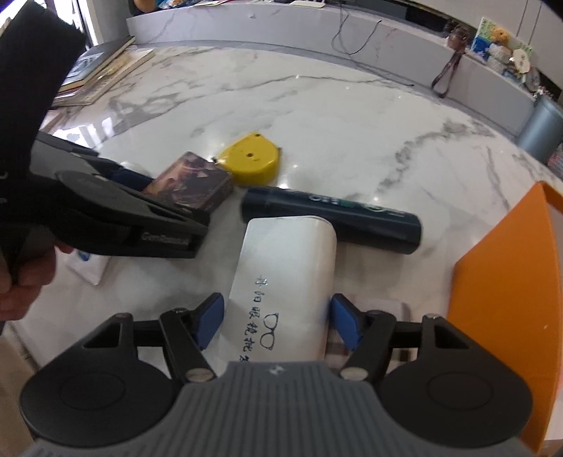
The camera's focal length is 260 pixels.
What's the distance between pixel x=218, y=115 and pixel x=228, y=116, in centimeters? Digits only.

1.3

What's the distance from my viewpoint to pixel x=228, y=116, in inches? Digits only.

11.2

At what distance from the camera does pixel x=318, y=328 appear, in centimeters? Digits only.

13.0

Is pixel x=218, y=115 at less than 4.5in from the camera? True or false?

False.

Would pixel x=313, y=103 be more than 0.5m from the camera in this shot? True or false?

False.

